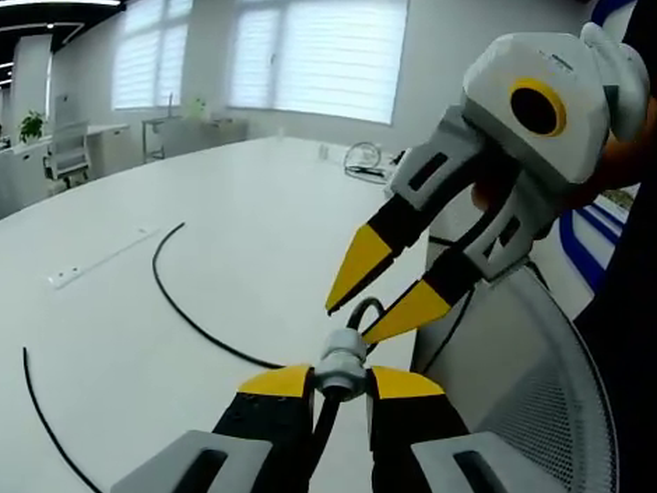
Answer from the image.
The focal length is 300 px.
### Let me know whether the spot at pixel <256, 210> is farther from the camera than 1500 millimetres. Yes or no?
no

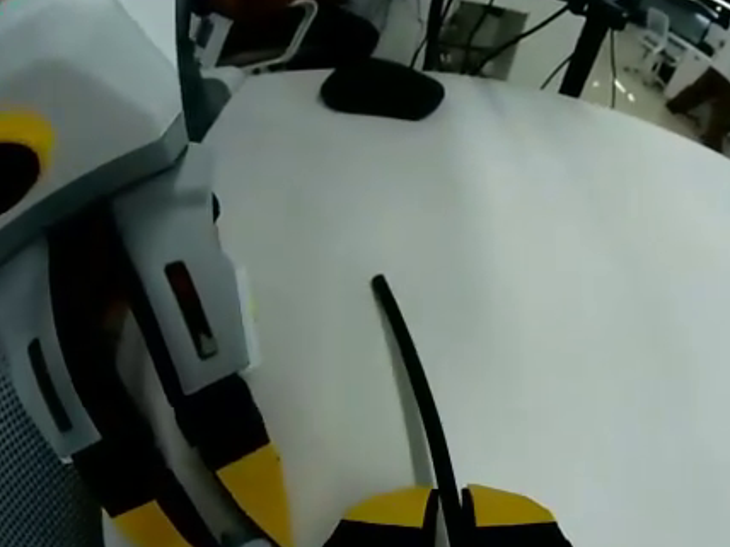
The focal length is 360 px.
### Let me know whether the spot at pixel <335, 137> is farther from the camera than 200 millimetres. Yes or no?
yes

